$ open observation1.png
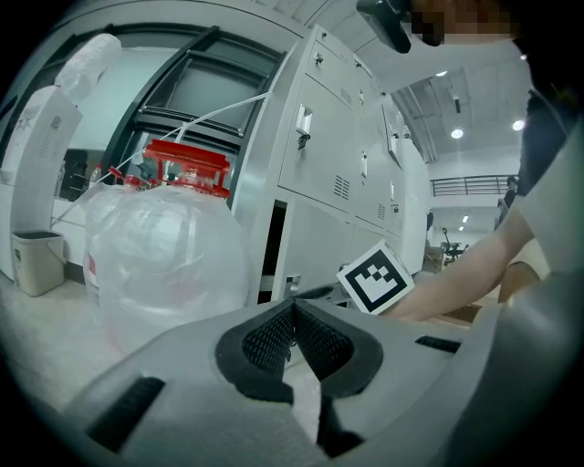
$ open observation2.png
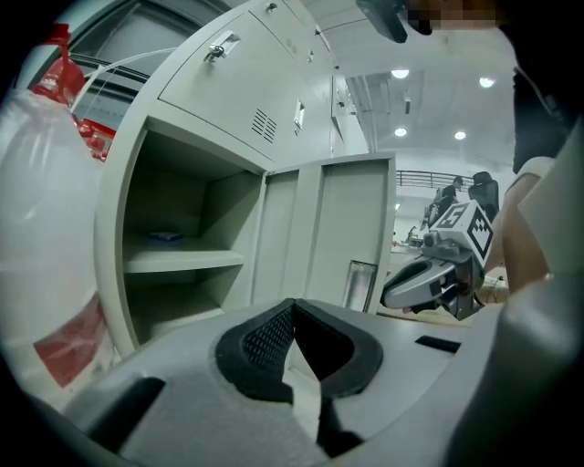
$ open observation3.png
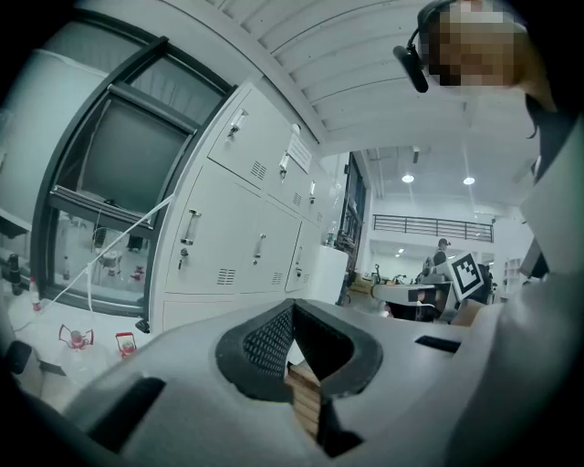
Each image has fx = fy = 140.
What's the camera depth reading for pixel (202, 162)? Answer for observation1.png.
about 0.131 m
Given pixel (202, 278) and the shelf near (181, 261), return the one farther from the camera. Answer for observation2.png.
pixel (202, 278)
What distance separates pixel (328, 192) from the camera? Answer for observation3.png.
about 1.083 m
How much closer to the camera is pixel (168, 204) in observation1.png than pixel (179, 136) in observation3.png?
0.664 m
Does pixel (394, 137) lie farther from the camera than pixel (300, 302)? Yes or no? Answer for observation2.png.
yes
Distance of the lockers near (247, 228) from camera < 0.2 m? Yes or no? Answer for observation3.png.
no
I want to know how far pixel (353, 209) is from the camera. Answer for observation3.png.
about 4.065 m
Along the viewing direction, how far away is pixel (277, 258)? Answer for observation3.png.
about 0.690 m
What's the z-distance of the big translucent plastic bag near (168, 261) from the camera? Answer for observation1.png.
about 0.104 m
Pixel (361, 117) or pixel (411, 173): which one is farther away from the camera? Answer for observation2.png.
pixel (411, 173)
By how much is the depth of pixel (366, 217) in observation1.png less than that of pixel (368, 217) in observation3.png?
4.867 m
